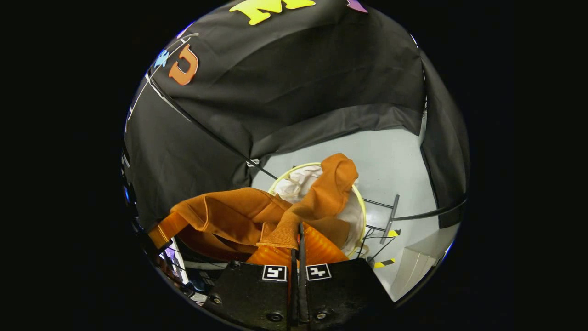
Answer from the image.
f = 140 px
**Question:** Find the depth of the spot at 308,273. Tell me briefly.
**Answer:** It's roughly 0.062 m from the lens.

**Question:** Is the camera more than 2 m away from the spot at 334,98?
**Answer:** nope

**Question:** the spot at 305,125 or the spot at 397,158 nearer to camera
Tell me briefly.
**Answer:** The nearer one is the spot at 397,158.

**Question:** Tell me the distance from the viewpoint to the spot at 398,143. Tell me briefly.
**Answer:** It's roughly 0.719 m from the lens.

